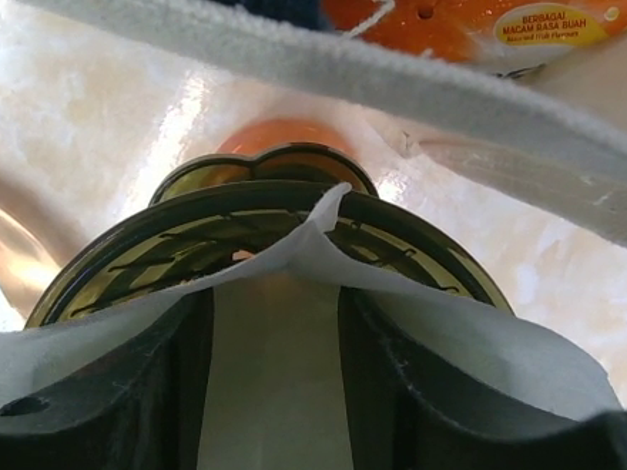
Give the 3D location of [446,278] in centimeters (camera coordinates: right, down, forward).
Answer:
(2.7, 0.9, 11.6)

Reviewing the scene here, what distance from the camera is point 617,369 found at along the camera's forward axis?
35.4 centimetres

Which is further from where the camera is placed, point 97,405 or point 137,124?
point 137,124

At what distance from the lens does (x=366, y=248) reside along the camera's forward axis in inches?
4.49

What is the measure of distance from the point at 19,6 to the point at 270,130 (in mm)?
141

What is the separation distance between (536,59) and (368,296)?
0.349ft

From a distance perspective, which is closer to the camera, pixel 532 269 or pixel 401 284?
pixel 401 284

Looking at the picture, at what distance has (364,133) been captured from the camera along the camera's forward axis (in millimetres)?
300

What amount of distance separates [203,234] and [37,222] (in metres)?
0.233

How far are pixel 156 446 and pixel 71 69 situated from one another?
0.840 feet

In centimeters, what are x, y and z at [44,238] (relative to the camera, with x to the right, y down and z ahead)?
(-15.0, 0.2, 30.4)

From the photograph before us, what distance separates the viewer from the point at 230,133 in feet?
0.972

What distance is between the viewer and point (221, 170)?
16.3 centimetres

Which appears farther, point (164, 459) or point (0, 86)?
point (0, 86)

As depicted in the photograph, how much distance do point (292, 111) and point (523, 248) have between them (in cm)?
15.3

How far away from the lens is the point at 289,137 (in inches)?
11.57

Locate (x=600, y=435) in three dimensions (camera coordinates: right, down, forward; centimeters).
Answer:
(1.8, 1.2, 3.5)

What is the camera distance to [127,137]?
294 mm

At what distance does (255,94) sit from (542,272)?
193 mm

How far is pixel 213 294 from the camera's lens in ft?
0.449

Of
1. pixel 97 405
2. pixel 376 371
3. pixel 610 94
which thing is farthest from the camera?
pixel 610 94

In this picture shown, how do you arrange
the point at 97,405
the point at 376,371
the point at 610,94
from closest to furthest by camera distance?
the point at 97,405, the point at 376,371, the point at 610,94

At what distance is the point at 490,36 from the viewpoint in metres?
0.176
